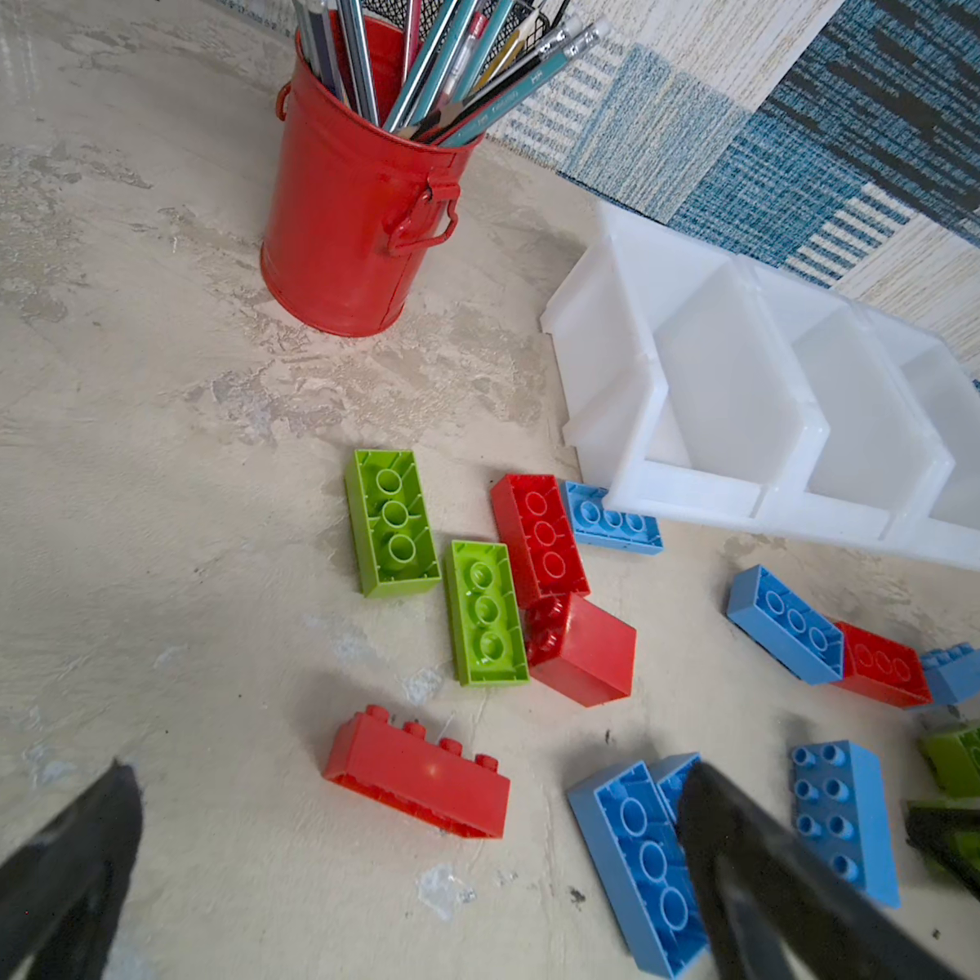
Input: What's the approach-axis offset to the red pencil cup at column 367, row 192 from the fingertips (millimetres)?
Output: 216 mm
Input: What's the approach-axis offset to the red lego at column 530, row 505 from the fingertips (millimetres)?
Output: 197 mm
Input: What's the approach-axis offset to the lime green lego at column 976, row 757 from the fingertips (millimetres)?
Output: 158 mm
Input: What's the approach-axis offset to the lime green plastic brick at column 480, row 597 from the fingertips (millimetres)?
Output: 150 mm
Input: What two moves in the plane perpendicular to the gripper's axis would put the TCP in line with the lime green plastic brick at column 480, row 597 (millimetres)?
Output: 37 mm right and 81 mm down
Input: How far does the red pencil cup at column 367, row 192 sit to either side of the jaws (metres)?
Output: 0.016 m left
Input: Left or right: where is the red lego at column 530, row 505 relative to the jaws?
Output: Right
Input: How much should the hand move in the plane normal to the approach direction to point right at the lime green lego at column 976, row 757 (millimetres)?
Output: 345 mm right and 203 mm down
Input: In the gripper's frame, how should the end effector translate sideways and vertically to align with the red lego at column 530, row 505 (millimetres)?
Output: 69 mm right and 60 mm down
